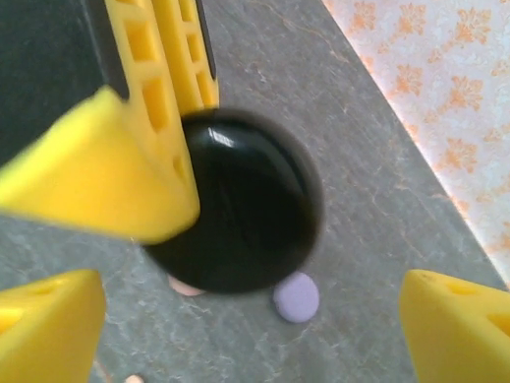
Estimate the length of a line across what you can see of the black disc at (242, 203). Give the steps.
Actual span ≈ 4.4 cm
Edge pixels: (216, 291), (267, 120)
Span in pixels = sqrt((267 - 216)^2 + (291 - 120)^2) = 178 px
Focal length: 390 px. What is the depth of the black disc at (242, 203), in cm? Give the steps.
Distance = focal length * actual span / span in pixels = 390 * 4.4 / 178 = 9.6 cm
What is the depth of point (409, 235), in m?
0.51
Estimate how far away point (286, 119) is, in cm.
52.7
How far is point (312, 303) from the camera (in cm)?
38.9
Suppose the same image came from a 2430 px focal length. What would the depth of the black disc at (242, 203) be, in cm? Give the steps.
Distance = focal length * actual span / span in pixels = 2430 * 4.4 / 178 = 60.1 cm
